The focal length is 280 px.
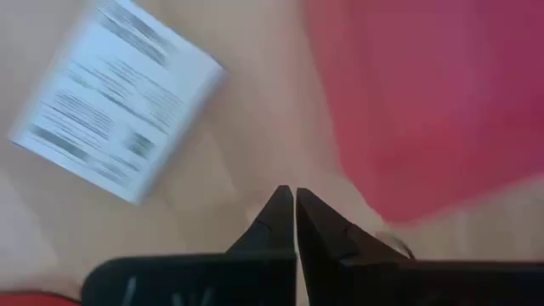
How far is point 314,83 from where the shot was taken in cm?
20.8

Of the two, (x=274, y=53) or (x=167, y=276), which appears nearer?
(x=167, y=276)

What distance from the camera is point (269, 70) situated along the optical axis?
0.200 meters

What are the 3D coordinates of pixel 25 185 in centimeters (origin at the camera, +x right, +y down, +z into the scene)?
(-16.6, 2.3, 18.5)

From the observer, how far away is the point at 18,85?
0.175m

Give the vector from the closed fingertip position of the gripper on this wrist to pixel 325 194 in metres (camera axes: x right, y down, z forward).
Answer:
(0.034, 0.016, 0.116)

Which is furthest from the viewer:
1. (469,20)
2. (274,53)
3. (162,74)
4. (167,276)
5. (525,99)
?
(525,99)

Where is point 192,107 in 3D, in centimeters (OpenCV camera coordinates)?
(-5.2, -2.9, 18.2)

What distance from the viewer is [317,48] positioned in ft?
0.665

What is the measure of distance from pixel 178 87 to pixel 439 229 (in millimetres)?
253

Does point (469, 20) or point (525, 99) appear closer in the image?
point (469, 20)

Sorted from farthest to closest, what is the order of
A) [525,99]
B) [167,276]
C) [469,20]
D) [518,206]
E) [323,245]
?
[518,206] > [525,99] > [469,20] > [323,245] > [167,276]

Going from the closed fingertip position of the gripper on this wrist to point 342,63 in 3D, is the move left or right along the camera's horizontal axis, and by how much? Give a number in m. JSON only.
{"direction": "right", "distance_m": 0.043}

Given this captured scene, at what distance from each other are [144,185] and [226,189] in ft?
0.188

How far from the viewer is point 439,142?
23.4cm

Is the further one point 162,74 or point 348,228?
point 162,74

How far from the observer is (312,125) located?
0.213 meters

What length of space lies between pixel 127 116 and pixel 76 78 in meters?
0.036

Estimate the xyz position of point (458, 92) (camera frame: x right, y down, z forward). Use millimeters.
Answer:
(158, -50, 230)

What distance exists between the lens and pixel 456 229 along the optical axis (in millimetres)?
255

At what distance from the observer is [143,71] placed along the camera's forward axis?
17.2 centimetres

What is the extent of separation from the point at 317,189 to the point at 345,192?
0.025 metres

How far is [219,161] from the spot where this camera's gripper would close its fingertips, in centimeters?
10.9

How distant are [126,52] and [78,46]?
27 millimetres

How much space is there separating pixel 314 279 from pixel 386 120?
17.6cm

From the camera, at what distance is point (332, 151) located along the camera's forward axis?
220 millimetres

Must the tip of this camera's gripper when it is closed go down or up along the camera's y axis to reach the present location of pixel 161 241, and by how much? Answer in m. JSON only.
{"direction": "down", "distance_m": 0.050}
